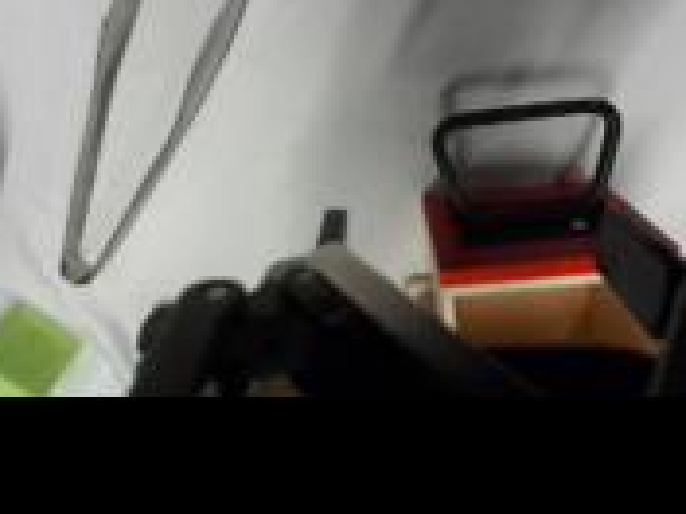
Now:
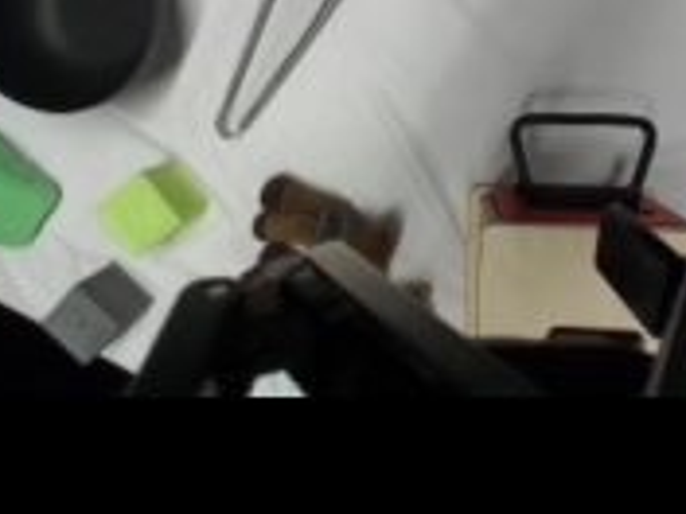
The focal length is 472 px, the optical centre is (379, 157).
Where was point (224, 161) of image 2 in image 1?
[88, 298]
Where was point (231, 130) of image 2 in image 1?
[89, 262]
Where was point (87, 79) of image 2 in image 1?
out of view
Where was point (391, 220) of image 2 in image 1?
hidden
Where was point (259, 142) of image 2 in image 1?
[128, 273]
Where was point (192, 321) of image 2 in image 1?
on the gripper
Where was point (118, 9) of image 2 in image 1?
out of view
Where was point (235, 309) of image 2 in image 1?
on the gripper
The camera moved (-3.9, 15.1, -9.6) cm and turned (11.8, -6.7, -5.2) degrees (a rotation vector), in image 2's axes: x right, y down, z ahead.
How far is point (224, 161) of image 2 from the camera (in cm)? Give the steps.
Same point in image 1: (88, 298)
Lens distortion: small
With the camera's turn undone = (88, 298) rotated by (-11.8, 6.7, 5.2) degrees = (124, 373)
Disparity in y = 373 - 161 = 212 px
Pixels from centre = 373 - 157 = 216 px
Depth = (focal length * move down - pixels from centre * move ahead) / disparity = (472 * 15.1 - 216 * (-9.6)) / 212 = (7127.2 - (-2073.6)) / 212 = 9200.8 / 212 = 43.4 cm
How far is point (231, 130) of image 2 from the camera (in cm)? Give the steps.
Same point in image 1: (89, 262)
Lens distortion: small
With the camera's turn undone = (89, 262) rotated by (-11.8, 6.7, 5.2) degrees = (133, 335)
Disparity in y = 335 - 130 = 205 px
Pixels from centre = 335 - 157 = 178 px
Depth = (focal length * move down - pixels from centre * move ahead) / disparity = (472 * 15.1 - 178 * (-9.6)) / 205 = (7127.2 - (-1708.8)) / 205 = 8836 / 205 = 43.1 cm
